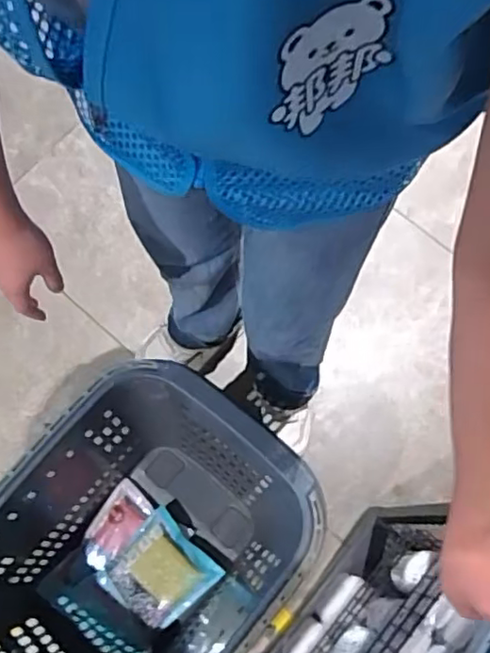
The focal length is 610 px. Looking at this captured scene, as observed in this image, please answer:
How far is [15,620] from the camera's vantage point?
943mm

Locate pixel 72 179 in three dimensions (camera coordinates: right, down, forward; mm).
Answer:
(-387, -324, 1376)

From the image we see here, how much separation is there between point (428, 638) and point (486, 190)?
42.4cm

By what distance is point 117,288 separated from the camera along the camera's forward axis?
1.298 metres

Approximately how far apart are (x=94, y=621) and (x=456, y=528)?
2.696 ft

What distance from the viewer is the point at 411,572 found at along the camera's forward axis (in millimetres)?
737

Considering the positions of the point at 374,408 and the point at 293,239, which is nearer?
the point at 293,239

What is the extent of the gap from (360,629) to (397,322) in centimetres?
69.9

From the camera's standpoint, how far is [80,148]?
4.459ft

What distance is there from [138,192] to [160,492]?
62.6 cm

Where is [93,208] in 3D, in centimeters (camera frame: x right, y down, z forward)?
(-33.8, -25.8, 136.8)

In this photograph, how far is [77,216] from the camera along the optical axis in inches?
53.66

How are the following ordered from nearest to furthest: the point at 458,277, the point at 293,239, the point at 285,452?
the point at 458,277 < the point at 293,239 < the point at 285,452

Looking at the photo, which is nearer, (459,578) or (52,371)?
(459,578)

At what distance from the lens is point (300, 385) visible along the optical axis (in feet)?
3.641

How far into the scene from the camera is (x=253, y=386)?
118.7 cm

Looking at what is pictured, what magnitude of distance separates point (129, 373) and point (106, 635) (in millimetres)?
544

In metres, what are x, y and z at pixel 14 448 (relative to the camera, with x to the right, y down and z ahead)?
(-0.462, 0.244, 1.182)

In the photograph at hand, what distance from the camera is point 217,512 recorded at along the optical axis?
109.5cm

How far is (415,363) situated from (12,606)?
2.887ft

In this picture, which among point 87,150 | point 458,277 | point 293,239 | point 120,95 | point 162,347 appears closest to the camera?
point 120,95

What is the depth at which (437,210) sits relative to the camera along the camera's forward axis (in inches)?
54.03

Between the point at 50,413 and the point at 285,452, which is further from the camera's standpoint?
the point at 50,413
